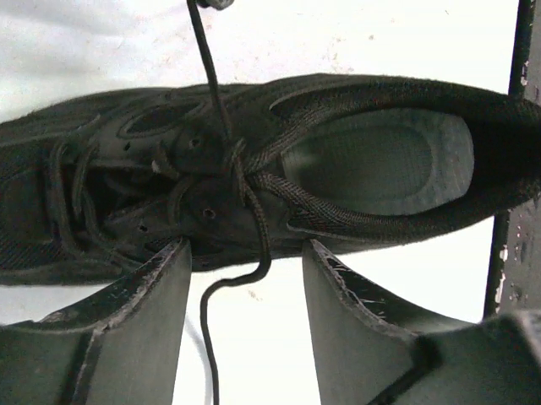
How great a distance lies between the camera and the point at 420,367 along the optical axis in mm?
53

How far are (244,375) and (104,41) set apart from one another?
0.221 meters

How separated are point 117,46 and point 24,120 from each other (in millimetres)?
79

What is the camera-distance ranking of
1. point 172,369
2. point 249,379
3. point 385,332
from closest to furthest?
point 385,332 < point 172,369 < point 249,379

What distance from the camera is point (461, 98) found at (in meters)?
0.134

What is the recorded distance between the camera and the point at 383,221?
0.465 ft

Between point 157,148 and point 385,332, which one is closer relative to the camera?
point 385,332

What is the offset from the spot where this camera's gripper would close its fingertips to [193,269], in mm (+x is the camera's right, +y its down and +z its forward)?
(-23, 11, 9)

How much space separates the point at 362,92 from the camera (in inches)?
5.45

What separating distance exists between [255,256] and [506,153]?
0.324 feet

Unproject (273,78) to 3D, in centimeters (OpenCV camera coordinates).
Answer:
(0.2, -7.5, 22.0)

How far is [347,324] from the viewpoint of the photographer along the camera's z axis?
0.084 metres

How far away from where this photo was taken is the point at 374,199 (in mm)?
157

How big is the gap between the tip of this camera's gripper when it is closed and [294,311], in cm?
10.0

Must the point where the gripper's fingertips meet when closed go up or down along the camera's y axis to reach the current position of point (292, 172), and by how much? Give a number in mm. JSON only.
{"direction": "up", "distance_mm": 29}

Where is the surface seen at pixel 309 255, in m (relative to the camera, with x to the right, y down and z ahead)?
(0.014, 0.019, 0.134)

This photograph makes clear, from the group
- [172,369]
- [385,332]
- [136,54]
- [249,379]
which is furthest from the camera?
[249,379]

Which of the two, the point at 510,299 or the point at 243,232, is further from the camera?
the point at 510,299

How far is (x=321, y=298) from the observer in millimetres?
114

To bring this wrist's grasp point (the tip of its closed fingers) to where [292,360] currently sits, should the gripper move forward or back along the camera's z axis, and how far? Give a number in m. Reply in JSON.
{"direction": "forward", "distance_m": 0.084}

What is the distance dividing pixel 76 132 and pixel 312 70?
14.2 centimetres

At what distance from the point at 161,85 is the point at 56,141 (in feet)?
0.287

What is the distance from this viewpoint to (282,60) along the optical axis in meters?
0.220

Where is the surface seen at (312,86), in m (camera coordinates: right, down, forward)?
(0.016, -0.044, 0.139)

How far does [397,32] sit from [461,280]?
6.47 inches

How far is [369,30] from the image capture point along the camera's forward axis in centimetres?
22.6

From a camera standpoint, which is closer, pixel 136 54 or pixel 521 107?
pixel 521 107
